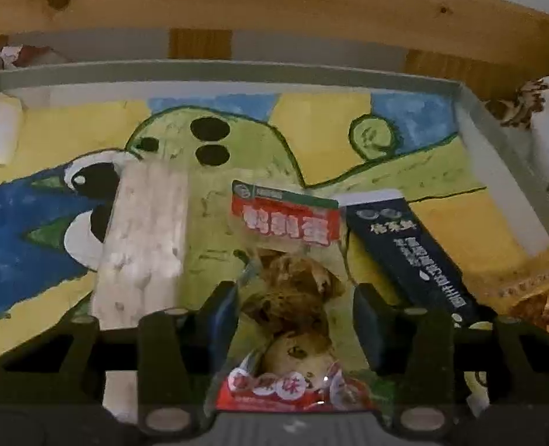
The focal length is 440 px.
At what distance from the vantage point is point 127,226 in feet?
0.60

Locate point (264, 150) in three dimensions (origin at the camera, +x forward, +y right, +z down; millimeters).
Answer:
(265, -6, -45)

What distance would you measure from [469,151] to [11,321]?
302mm

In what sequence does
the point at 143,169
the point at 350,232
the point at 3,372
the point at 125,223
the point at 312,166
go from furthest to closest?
the point at 312,166
the point at 350,232
the point at 143,169
the point at 125,223
the point at 3,372

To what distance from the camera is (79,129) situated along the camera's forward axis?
0.26 metres

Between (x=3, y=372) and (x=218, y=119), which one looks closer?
(x=3, y=372)

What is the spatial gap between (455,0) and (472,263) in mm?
201

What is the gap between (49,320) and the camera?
0.18m

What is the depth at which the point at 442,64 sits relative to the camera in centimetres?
31.1

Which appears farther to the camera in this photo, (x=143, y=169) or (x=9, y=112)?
(x=9, y=112)

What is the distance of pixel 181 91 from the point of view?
28.0 cm

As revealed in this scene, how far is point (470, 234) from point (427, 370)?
7.61 inches

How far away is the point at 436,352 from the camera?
7.6cm

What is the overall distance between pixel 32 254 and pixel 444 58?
1.042 ft

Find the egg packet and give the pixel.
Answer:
(287, 280)

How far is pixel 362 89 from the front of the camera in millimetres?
296

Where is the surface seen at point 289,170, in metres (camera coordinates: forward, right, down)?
(0.258, 0.009, -0.031)

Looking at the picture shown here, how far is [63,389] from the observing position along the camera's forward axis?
0.217ft
